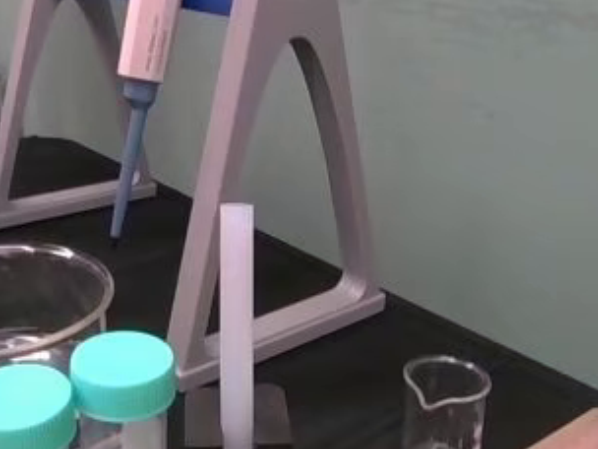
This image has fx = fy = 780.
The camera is 0.259 metres above the table.
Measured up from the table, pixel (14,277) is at 0.104 metres.
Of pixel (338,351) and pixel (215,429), pixel (338,351) is lower.
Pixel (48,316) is 0.086 metres above the table.
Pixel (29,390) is 0.121 metres above the table.
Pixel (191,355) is 0.021 metres above the table.
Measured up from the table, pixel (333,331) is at 0.000 metres.
